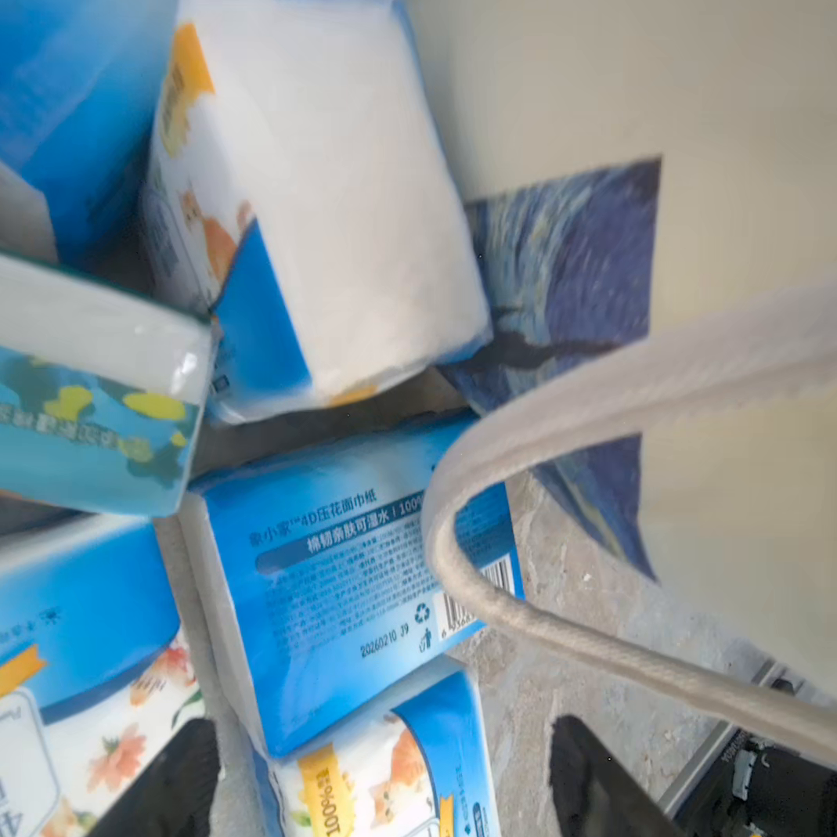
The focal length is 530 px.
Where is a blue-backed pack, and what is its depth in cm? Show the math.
Position in the image: (332, 611)
Opposite edges: (321, 445), (383, 689)
Size in pixels = sqrt((383 - 321)^2 + (689 - 445)^2) = 252 px
Physical size: about 9.2 cm
Depth = focal length * physical size / size in pixels = 530 * 9.2 / 252 = 19.3 cm
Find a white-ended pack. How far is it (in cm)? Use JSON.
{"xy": [306, 232], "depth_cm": 12.7}
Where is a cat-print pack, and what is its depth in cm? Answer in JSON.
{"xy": [379, 807], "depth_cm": 19.9}
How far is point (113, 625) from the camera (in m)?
0.156
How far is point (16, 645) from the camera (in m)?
0.143
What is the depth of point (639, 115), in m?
0.110
